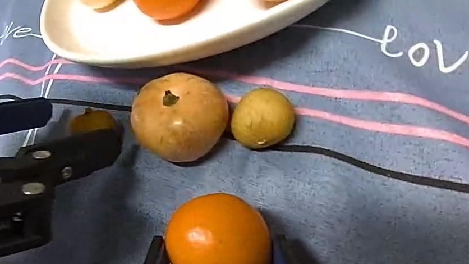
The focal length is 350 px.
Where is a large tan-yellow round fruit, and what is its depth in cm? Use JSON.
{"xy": [180, 114], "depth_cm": 14.4}
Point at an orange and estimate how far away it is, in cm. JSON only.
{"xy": [215, 239], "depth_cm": 10.4}
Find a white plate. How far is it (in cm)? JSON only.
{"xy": [121, 36], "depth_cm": 21.5}
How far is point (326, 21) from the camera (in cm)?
17.0
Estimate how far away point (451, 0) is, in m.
0.15
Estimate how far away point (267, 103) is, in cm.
14.1
